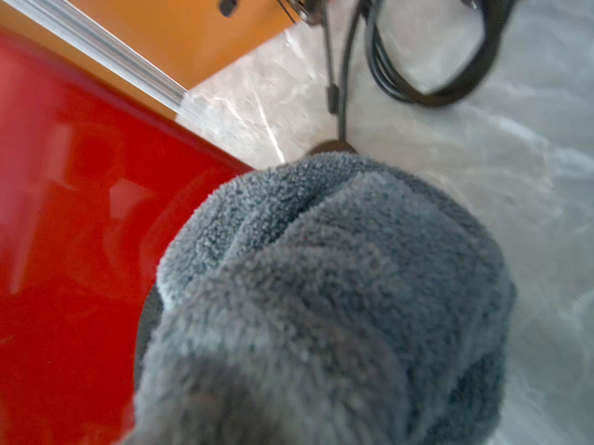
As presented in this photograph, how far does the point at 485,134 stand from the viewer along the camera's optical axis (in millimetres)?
151

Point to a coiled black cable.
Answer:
(442, 97)

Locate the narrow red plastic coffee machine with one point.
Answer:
[26, 230]

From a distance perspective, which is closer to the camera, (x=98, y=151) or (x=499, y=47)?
(x=98, y=151)

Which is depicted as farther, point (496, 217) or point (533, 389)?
point (496, 217)

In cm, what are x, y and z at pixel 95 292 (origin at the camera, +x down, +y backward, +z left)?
(2.7, -9.5, 8.2)

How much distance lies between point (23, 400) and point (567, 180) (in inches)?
9.47

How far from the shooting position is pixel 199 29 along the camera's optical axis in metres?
0.39

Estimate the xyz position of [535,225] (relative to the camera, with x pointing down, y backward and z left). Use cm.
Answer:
(0.1, -12.8, -11.3)

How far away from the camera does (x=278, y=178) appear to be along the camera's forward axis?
69 millimetres

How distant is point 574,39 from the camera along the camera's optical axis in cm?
13.8

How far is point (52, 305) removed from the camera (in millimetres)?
88

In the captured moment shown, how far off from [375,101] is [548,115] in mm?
101

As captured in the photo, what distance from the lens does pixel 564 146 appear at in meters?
0.13

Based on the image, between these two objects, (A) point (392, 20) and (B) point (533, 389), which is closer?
(B) point (533, 389)

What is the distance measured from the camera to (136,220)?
10.1cm

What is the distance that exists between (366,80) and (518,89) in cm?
10.2

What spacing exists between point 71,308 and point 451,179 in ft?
0.65

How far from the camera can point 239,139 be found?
1.041 feet
